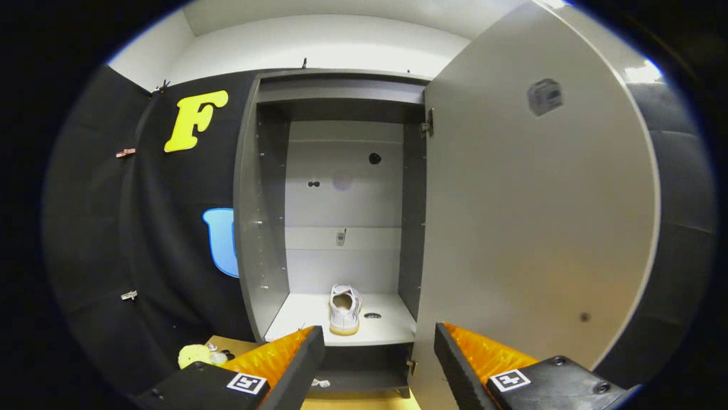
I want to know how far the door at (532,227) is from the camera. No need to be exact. 7 inches
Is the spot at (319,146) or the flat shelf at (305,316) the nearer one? The flat shelf at (305,316)
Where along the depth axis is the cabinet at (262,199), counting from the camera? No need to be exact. 18 inches
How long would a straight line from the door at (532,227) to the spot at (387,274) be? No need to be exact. 23 inches
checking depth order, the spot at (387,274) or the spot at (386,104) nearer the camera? The spot at (386,104)
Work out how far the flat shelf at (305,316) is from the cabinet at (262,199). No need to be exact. 13 inches
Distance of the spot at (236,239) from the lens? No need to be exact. 14 inches
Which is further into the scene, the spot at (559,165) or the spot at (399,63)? The spot at (399,63)
